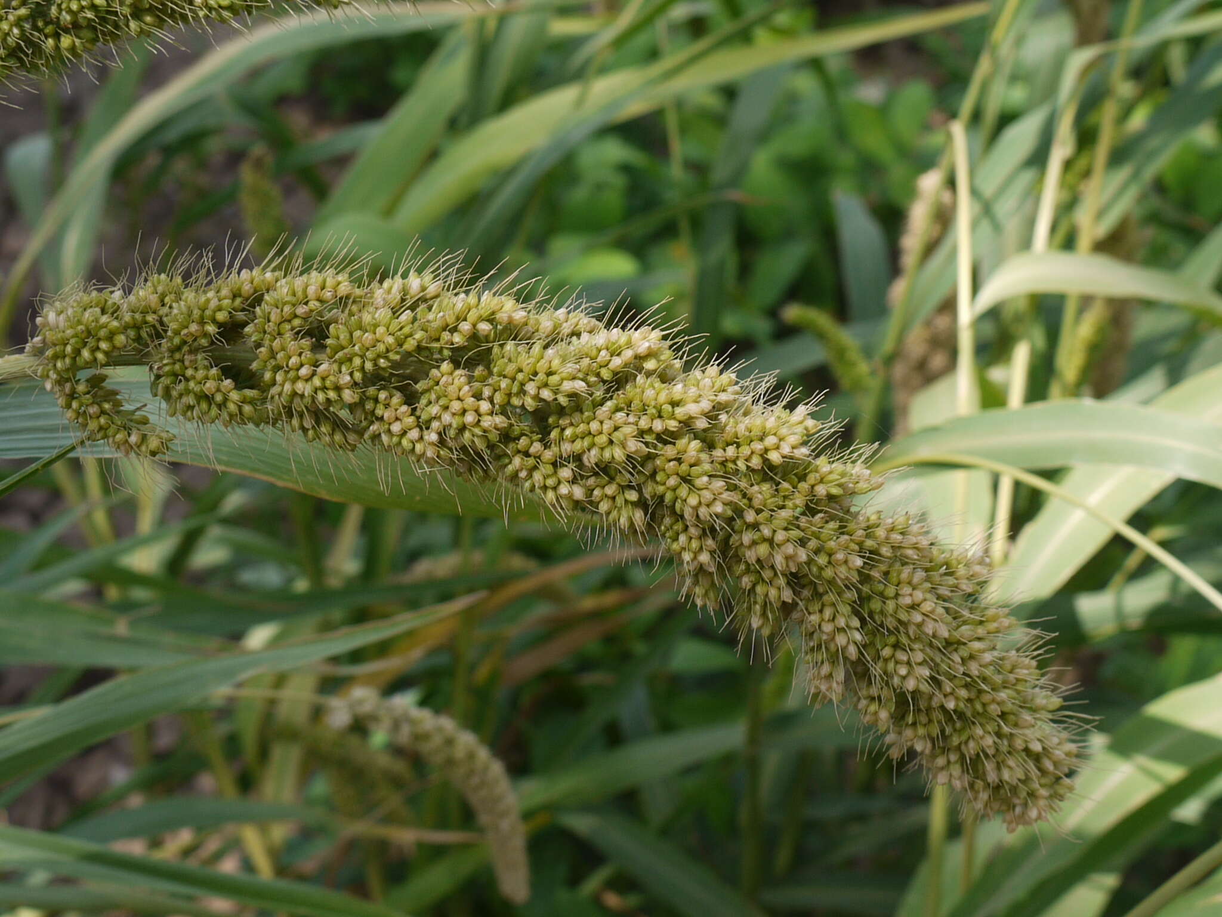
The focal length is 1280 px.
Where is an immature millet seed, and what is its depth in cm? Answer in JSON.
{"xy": [600, 465], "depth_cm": 18.5}
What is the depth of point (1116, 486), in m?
0.259
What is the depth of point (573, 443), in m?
0.183
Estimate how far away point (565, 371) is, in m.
0.181
